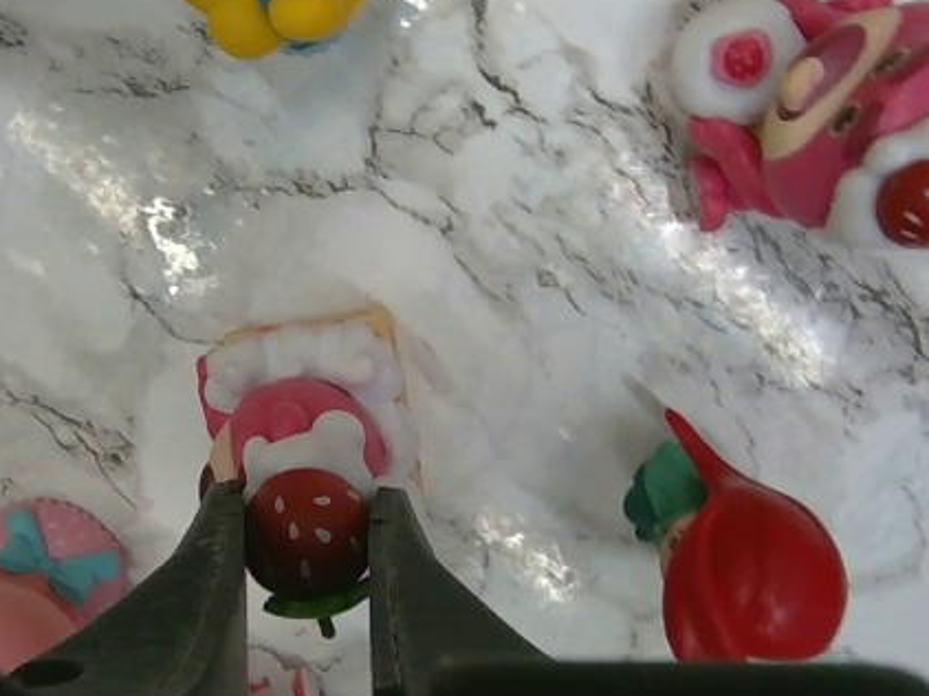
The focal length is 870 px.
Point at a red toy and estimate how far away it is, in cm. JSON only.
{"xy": [751, 564], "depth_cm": 15.6}
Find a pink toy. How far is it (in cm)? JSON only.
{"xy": [855, 115], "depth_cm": 12.7}
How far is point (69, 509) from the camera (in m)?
0.21
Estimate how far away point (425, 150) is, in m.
0.18
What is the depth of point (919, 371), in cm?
18.7
